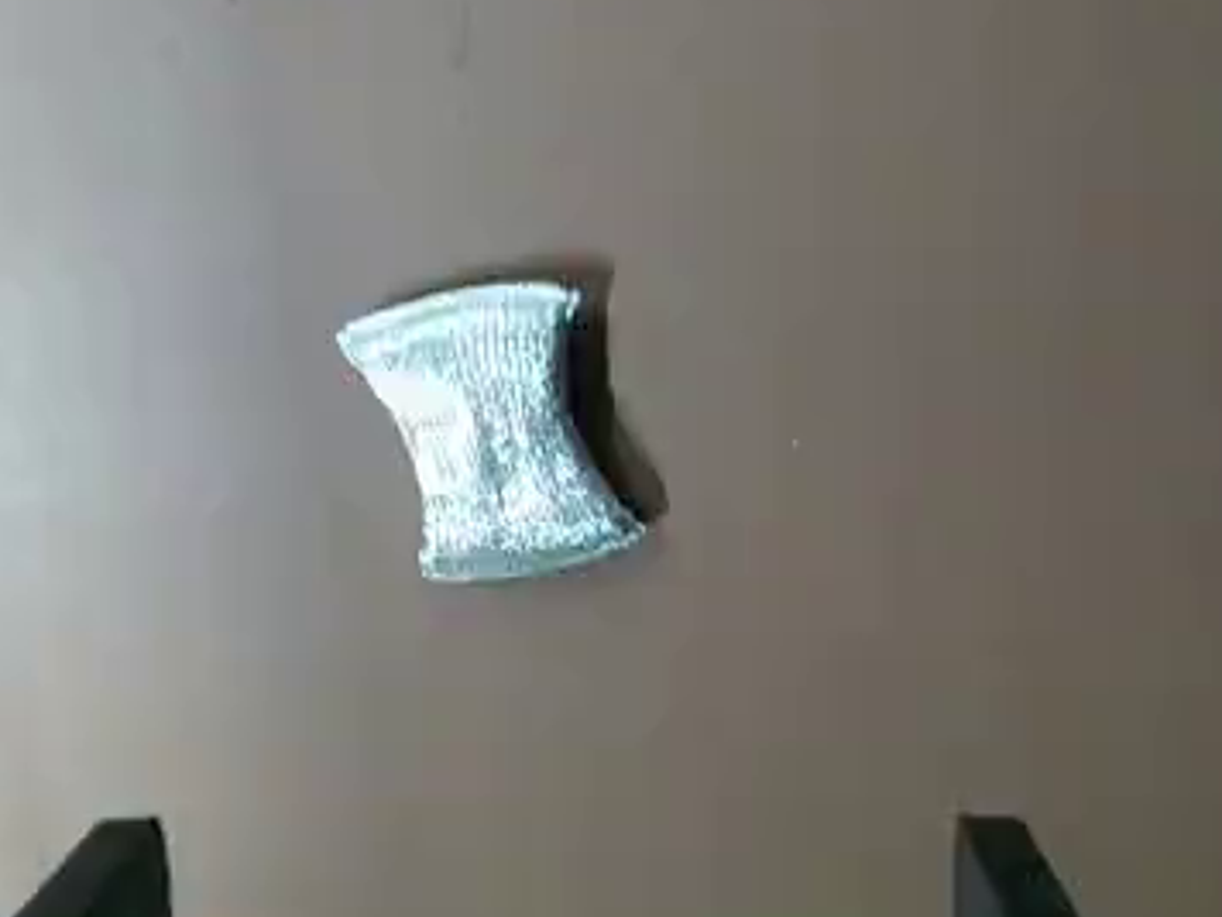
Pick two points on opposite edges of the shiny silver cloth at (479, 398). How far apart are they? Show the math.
Real size ≈ 11.8 cm
Endpoints: (451, 293), (527, 575)
Size in pixels = √((527 − 451)² + (575 − 293)²) = 292 px
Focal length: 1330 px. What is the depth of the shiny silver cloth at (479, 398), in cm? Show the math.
Distance = focal length × real size ÷ size in pixels = 1330 × 11.8 ÷ 292 = 53.7 cm
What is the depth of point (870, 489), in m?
0.53
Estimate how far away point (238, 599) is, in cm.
55.6
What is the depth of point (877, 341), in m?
0.51
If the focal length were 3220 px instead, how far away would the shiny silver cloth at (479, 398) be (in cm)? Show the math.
Distance = focal length × real size ÷ size in pixels = 3220 × 11.8 ÷ 292 = 130.1 cm
